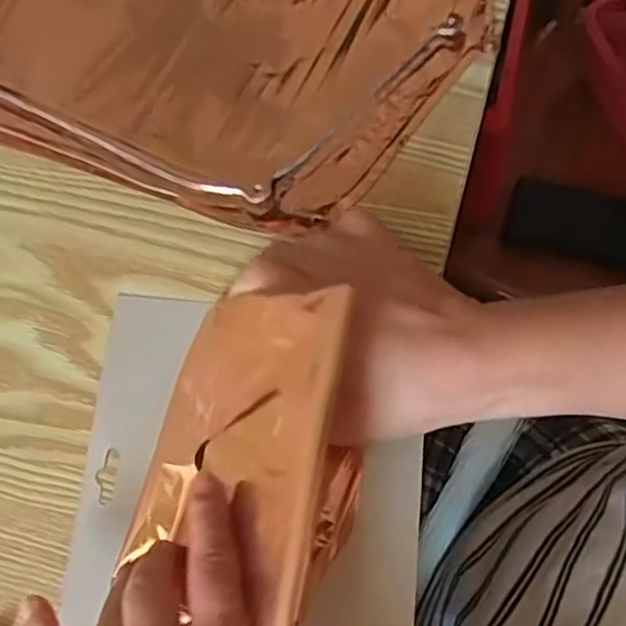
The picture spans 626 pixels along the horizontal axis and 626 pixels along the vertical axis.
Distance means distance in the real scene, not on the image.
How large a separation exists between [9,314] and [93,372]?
0.058 meters

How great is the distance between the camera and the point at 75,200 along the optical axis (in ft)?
1.324

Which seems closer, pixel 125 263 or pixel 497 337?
pixel 497 337

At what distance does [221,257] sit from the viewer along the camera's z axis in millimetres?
387

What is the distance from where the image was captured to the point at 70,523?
0.326m

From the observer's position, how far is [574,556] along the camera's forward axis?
1.175ft

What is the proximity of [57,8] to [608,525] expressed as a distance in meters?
0.441

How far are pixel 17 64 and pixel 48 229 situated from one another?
109mm

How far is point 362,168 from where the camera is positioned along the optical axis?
0.411 metres

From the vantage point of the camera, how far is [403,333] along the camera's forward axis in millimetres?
305

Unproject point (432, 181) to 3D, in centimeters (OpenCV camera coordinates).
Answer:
(6.6, -6.9, 40.4)

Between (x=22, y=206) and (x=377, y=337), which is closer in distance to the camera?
(x=377, y=337)

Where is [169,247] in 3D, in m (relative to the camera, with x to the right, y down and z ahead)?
(-0.078, -0.032, 0.391)

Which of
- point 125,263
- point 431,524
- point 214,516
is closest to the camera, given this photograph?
point 214,516

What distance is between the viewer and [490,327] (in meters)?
0.310

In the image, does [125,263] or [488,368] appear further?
[125,263]

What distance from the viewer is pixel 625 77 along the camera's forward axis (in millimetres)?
894

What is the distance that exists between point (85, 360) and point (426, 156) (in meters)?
0.218

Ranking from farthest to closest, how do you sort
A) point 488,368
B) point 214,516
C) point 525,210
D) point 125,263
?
1. point 525,210
2. point 125,263
3. point 488,368
4. point 214,516

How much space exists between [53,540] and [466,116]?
0.319 m

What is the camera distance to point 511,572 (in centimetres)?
39.4

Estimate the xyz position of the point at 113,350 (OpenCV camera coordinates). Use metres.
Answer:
(-0.104, 0.022, 0.364)

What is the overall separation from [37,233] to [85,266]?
0.116 ft
